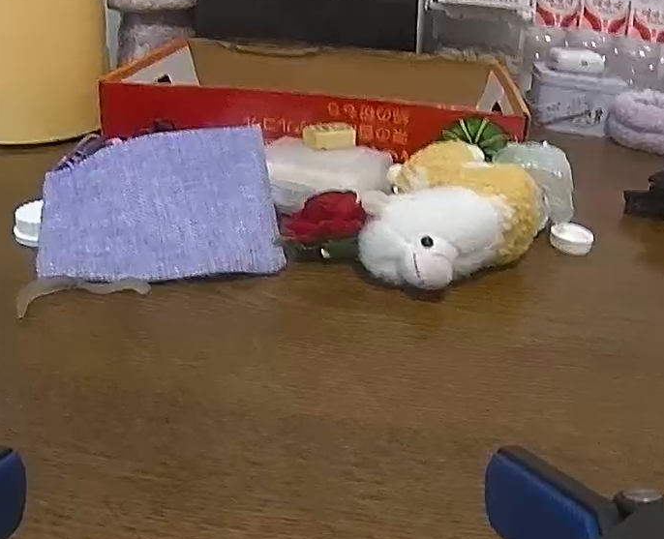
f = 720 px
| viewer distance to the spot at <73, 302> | 36.2 cm |
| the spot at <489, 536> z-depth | 23.8 cm |
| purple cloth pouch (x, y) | <160, 221> |
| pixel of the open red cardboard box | <310, 100> |
